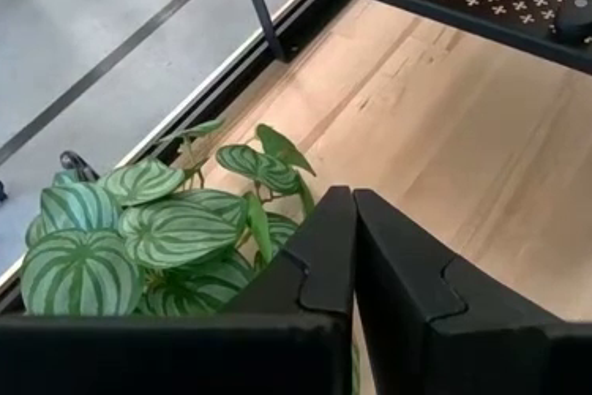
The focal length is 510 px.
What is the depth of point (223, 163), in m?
0.323
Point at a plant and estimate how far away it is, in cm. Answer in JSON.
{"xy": [138, 236], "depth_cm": 24.2}
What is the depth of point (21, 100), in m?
1.928
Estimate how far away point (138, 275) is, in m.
0.229
